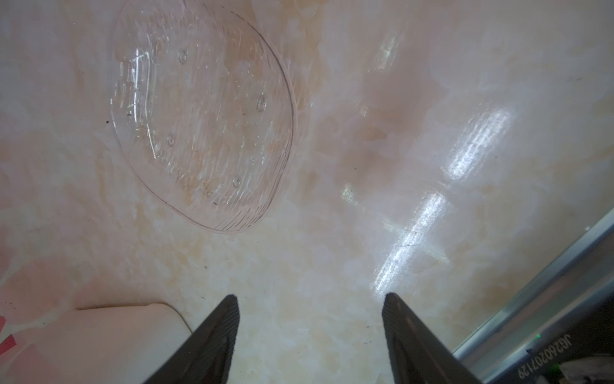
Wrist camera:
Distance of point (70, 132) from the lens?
It's about 8.5 inches away.
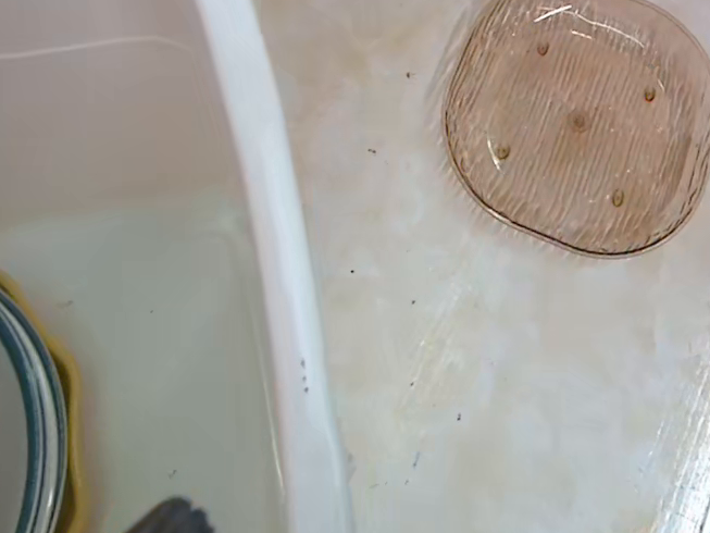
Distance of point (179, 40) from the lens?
It's about 9.8 inches away.
